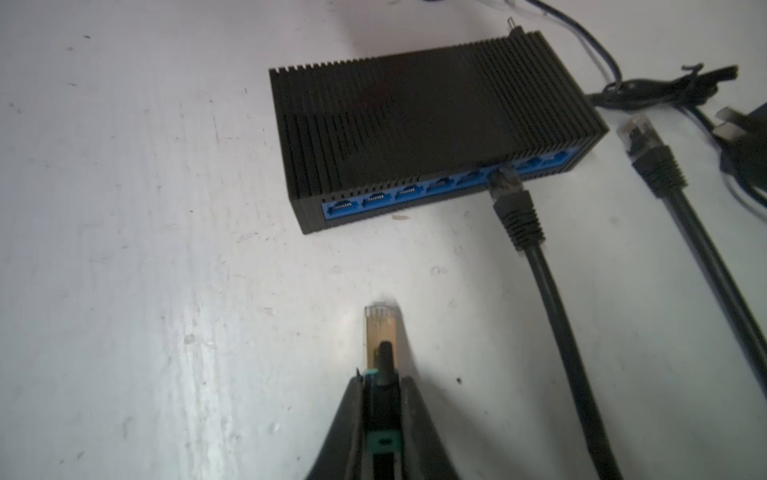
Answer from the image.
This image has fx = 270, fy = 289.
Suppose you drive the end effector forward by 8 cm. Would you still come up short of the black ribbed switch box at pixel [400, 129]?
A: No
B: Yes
A: No
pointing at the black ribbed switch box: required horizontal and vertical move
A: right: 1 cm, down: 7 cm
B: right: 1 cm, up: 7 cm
B: right: 1 cm, up: 7 cm
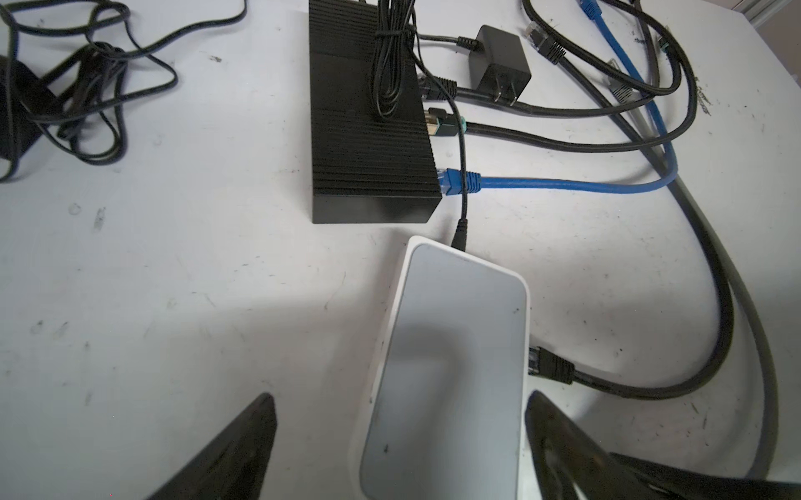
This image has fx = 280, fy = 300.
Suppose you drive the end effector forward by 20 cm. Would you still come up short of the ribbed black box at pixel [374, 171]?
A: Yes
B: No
B: No
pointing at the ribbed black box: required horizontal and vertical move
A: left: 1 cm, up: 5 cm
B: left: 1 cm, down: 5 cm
A: left: 1 cm, up: 5 cm
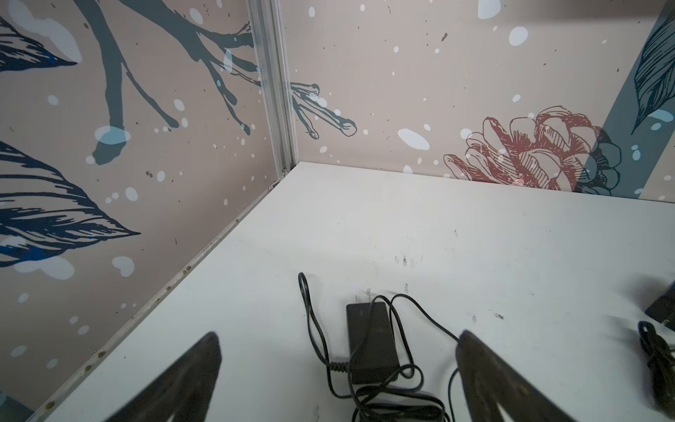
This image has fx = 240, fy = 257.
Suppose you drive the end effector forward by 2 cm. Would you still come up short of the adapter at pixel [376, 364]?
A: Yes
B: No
A: Yes
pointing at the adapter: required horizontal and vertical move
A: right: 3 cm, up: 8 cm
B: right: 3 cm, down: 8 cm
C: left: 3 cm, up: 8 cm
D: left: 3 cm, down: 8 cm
B: right: 3 cm, down: 8 cm
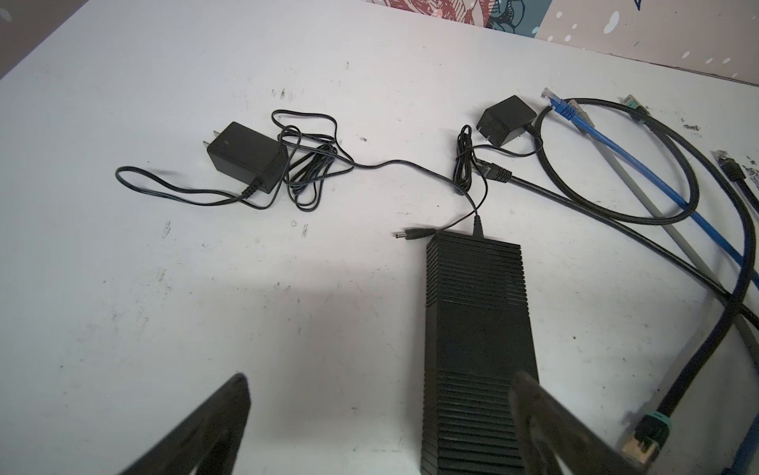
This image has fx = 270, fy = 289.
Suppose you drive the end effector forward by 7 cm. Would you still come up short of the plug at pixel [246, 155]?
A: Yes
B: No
A: Yes
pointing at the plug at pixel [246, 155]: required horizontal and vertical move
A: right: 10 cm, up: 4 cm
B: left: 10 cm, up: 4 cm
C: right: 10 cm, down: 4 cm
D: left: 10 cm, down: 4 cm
B: left: 10 cm, up: 4 cm
